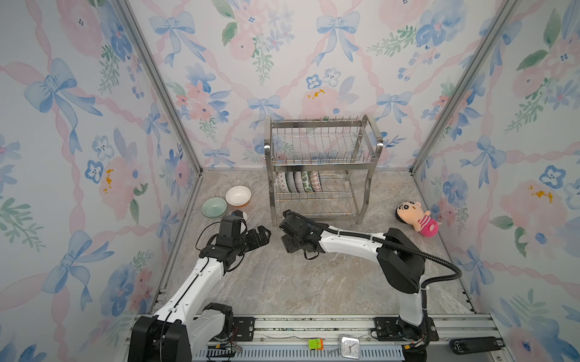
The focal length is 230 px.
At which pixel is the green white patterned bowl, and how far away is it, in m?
(281, 177), 1.022 m
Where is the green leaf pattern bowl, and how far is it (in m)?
(306, 182), 1.020 m
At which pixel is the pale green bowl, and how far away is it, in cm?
(213, 207), 104.0 cm
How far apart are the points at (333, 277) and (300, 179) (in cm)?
43.4
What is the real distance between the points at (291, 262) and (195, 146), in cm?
75.7
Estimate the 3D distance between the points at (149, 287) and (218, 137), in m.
0.71
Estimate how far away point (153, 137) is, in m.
0.88
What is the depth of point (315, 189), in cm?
104.3
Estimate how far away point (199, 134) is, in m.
1.10
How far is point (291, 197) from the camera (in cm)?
107.5
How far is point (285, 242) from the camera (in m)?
0.83
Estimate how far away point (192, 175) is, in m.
1.22
